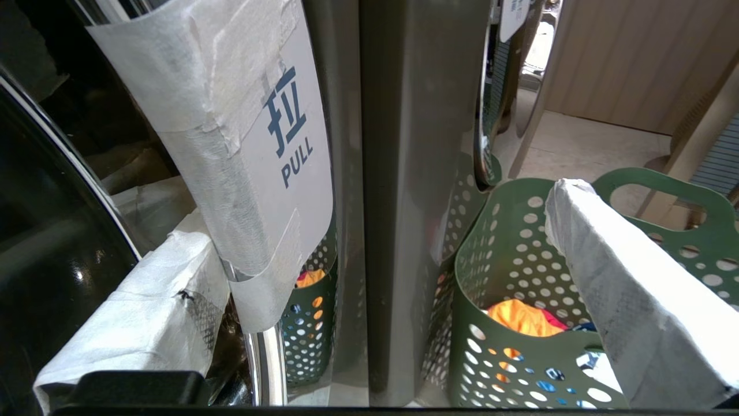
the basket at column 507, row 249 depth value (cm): 57
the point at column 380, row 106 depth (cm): 22
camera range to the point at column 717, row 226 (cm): 42
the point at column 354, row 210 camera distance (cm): 26
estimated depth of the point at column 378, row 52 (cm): 20
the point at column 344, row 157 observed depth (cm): 23
